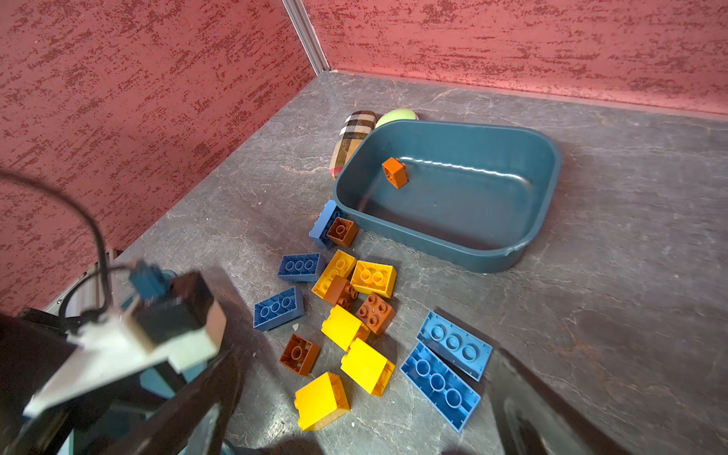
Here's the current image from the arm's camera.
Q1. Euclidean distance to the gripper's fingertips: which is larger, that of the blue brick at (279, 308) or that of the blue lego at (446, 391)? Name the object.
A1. blue brick

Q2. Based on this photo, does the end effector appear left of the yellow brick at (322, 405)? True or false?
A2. false

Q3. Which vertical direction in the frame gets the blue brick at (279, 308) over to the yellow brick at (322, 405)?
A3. down

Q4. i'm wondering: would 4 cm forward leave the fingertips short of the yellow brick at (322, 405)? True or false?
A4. true

